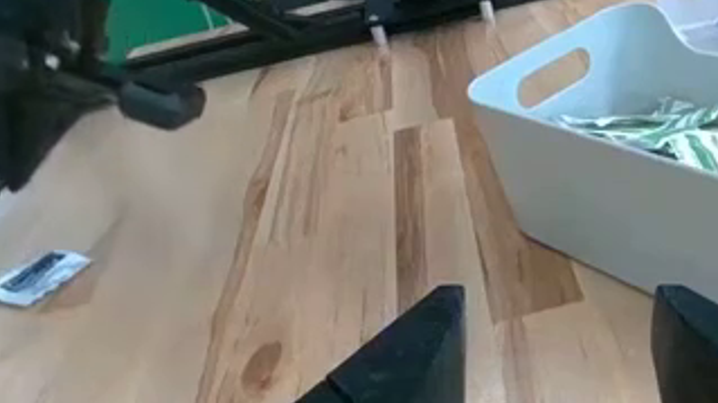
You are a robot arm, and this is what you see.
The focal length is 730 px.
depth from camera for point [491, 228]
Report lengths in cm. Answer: 40.2cm
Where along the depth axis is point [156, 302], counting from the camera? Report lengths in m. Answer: 0.442m
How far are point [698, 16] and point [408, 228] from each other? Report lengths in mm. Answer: 295mm
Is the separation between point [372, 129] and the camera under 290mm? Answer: nope
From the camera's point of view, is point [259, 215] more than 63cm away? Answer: nope
